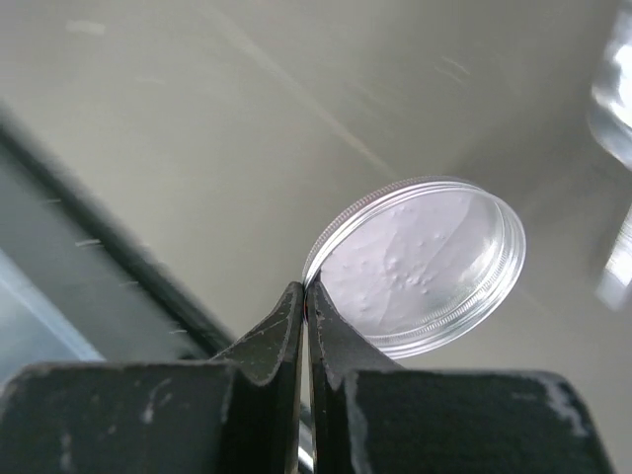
<question>Distance of the point at (158, 100) from the lens?
Options: 10 inches | 7 inches | 25 inches | 16 inches</question>
<answer>10 inches</answer>
<question>Find the depth of the point at (523, 203).
Options: 8 inches | 13 inches</question>
<answer>8 inches</answer>
<question>Could you check if the point at (170, 38) is closer to the camera than 4 inches?
Options: No | Yes</question>
<answer>No</answer>
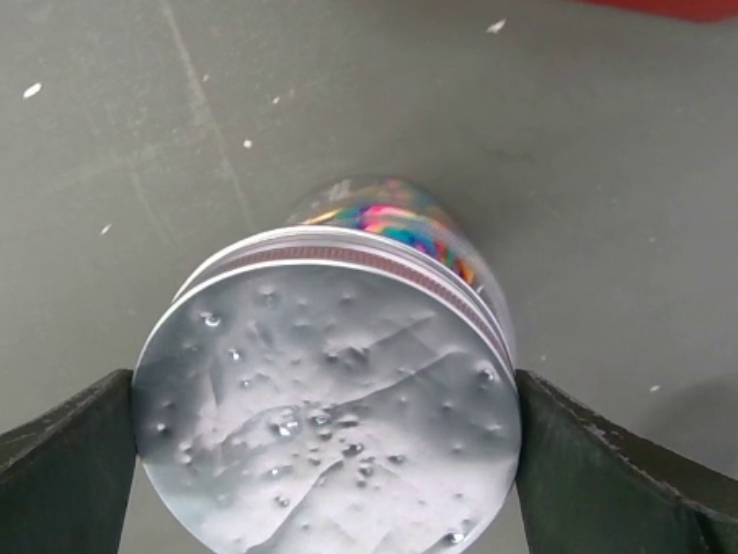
<question>Distance of the point at (136, 214) from the lens?
Options: 15 inches | 21 inches | 11 inches</question>
<answer>11 inches</answer>
<question>Find the depth of the point at (505, 308).
Options: 23 inches | 51 inches | 11 inches</question>
<answer>11 inches</answer>
<question>Could you check if the point at (327, 138) is closer to the camera than 20 inches?
Options: No | Yes</question>
<answer>Yes</answer>
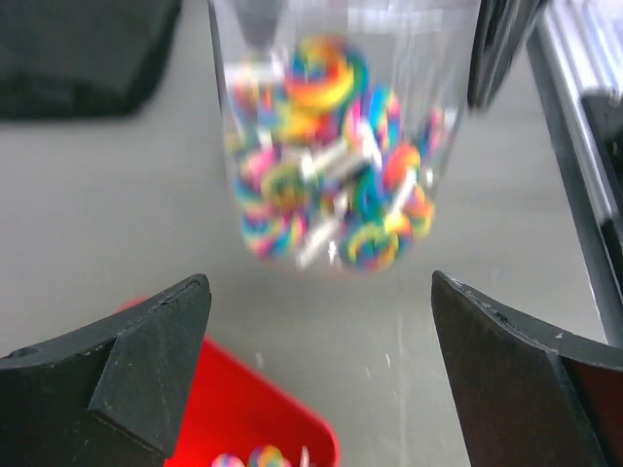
<question>Distance of the point at (500, 309) from the lens? A rough figure will do.</question>
<answer>4 inches</answer>
<question>Find the depth of the point at (371, 365).
Options: 8 inches | 3 inches | 12 inches | 5 inches</question>
<answer>12 inches</answer>
<question>Could you check if the point at (79, 150) is closer to the camera than 26 inches?
Options: No | Yes</question>
<answer>Yes</answer>
